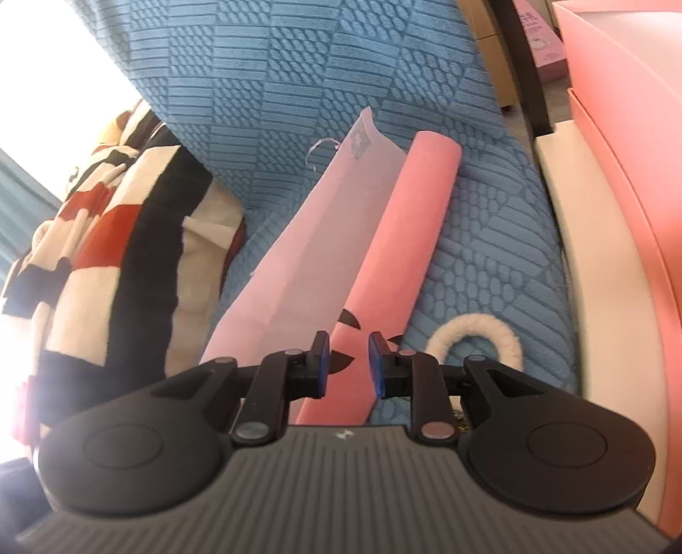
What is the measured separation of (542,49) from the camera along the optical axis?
0.66m

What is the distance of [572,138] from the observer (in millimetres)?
215

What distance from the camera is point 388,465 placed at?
48 millimetres

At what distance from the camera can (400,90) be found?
240 mm

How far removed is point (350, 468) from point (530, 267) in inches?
7.28

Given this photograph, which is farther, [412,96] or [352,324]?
[412,96]

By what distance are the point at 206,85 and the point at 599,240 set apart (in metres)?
0.39

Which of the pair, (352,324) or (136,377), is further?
(136,377)

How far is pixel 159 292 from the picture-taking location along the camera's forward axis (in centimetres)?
34.6

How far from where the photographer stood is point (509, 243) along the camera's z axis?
0.20 m

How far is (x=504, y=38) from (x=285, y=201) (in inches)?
11.47

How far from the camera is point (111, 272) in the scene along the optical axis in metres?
0.31

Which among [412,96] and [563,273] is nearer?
[563,273]

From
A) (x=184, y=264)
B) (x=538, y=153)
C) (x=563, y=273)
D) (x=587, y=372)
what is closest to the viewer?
(x=587, y=372)

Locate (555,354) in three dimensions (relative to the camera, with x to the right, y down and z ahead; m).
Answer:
(0.119, 0.049, 0.144)

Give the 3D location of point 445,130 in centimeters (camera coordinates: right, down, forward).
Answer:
(9.2, -12.6, 26.0)

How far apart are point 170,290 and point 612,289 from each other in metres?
0.45

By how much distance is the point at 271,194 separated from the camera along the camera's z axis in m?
0.37

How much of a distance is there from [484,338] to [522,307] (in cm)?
3.1

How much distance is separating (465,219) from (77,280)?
1.496 feet

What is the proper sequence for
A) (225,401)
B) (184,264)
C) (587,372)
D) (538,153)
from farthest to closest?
(184,264) > (538,153) > (587,372) > (225,401)

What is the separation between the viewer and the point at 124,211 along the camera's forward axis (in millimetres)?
344

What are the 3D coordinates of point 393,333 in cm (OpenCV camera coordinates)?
(3.1, 4.2, 19.6)
